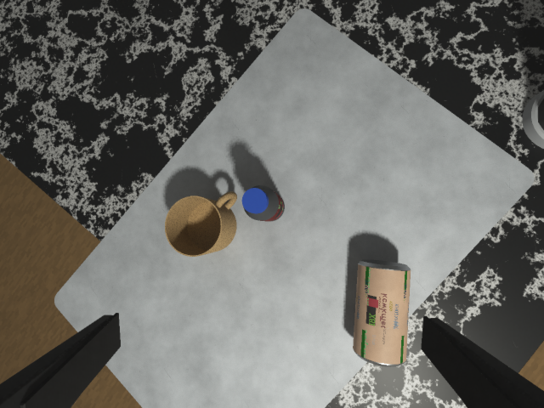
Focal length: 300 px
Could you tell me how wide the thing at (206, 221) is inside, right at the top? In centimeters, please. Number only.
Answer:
7.9
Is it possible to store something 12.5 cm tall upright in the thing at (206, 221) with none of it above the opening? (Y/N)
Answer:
N
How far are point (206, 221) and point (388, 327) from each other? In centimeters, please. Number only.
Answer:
29.4
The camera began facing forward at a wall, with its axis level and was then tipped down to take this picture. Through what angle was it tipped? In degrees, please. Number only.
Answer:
80
